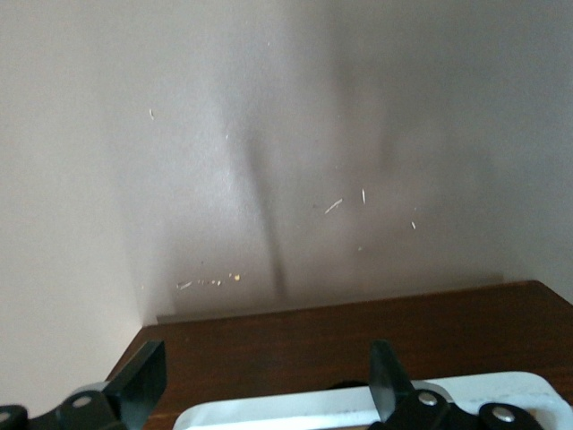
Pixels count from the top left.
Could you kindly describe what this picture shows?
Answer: A close view from a gripper shows its black parts near a white, curved-edged object on a dark brown surface, with a marked and chipped pale wall behind.
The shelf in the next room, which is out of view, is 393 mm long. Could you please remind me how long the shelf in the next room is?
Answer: The shelf in the next room is 393 mm long.
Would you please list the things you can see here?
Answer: I can see a scuffed pale wall, a dark brown surface, a white object with a curved edge and black gripper parts.
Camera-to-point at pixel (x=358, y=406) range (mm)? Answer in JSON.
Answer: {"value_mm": 165}
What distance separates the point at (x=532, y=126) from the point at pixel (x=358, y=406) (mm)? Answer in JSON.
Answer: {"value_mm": 227}
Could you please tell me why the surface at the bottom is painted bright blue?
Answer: It's actually dark brown.
